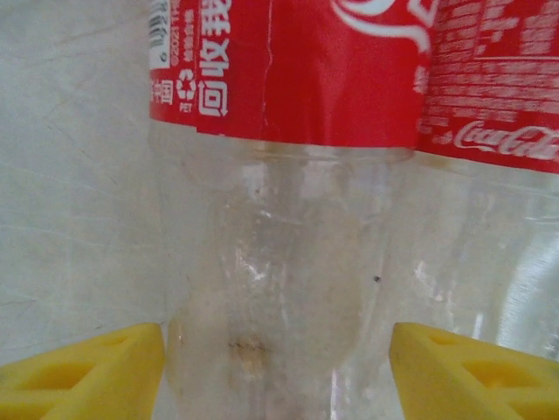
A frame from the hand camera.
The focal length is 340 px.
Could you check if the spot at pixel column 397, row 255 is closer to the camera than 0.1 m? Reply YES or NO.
NO

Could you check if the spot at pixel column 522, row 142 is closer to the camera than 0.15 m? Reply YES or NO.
YES

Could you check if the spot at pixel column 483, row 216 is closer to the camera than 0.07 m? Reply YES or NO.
NO

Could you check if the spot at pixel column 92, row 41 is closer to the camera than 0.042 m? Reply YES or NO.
NO

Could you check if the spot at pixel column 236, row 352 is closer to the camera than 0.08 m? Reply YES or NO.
NO

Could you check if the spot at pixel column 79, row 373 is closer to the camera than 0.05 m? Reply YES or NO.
NO

